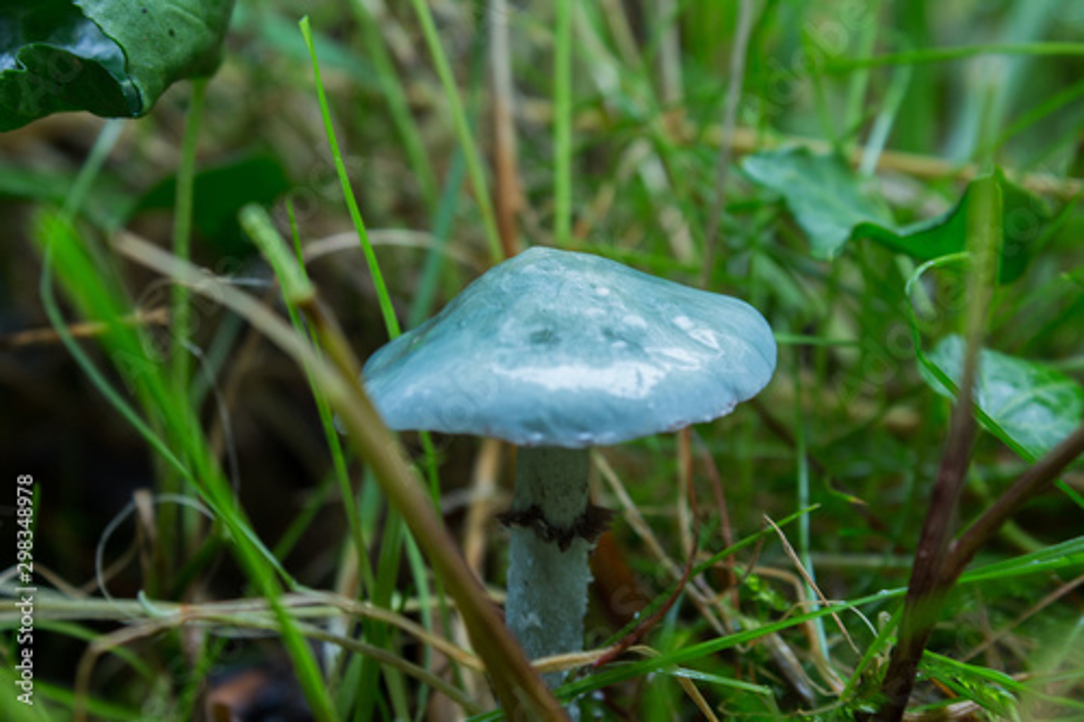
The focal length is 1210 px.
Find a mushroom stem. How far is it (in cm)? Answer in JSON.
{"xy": [549, 551], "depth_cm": 16.3}
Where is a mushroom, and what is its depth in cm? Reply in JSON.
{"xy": [566, 400], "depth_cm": 13.3}
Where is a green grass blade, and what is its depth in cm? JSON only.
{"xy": [350, 191], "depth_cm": 16.9}
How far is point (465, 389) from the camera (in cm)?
13.5
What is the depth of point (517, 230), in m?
0.263
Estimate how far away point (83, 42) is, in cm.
17.3
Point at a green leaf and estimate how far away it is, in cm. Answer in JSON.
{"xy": [872, 217], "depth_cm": 21.5}
